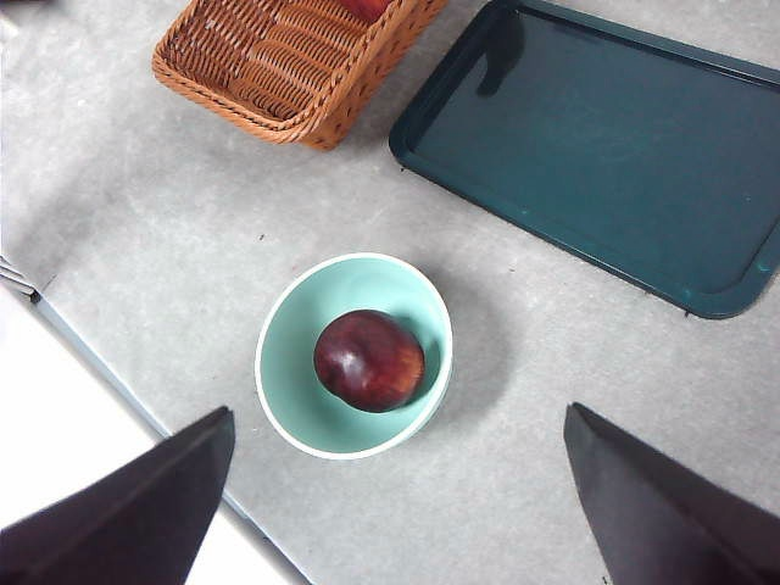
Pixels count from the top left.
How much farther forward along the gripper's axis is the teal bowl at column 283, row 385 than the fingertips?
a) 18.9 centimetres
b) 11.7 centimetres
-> a)
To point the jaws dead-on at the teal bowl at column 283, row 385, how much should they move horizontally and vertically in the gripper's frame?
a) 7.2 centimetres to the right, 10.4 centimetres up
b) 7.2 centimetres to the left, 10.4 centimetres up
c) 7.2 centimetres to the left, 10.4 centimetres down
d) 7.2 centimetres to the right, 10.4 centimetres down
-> c)
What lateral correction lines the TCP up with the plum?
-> 1.8 centimetres to the left.
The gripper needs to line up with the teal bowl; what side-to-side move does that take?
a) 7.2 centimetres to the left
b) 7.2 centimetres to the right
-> a)
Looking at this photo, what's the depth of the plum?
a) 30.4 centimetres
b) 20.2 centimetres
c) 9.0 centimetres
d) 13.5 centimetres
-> a)
